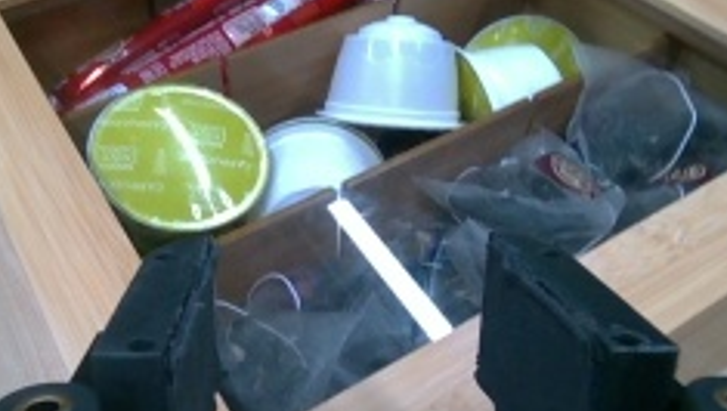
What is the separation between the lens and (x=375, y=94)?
0.22 metres

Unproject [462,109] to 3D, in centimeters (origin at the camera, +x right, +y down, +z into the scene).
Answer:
(3.2, -3.2, 23.2)

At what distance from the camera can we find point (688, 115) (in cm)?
21.3

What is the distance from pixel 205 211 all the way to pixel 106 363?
0.411ft

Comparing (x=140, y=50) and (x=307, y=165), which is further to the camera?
(x=140, y=50)

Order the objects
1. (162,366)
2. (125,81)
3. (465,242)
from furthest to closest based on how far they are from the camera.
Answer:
(125,81) → (465,242) → (162,366)

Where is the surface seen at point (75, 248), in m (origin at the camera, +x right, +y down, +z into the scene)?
(-0.067, 0.010, 0.150)

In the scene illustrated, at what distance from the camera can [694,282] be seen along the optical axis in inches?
5.96

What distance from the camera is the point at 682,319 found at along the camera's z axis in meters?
0.14

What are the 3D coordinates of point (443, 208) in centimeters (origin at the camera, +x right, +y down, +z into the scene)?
(2.1, 0.1, 18.7)

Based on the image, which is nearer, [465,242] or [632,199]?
[465,242]

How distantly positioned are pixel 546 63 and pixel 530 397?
0.17 metres

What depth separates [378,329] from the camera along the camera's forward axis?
175 millimetres

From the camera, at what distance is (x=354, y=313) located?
178 mm

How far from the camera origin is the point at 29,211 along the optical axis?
0.517 feet

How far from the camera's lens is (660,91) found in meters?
0.22

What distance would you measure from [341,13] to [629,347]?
19.9 cm

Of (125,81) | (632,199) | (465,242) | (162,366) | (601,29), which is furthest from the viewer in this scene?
(601,29)

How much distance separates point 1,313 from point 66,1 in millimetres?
117

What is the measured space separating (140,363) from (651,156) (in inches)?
7.17

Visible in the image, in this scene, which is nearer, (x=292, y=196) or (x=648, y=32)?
(x=292, y=196)

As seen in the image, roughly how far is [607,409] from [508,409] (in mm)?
21

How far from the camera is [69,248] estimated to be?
0.493ft
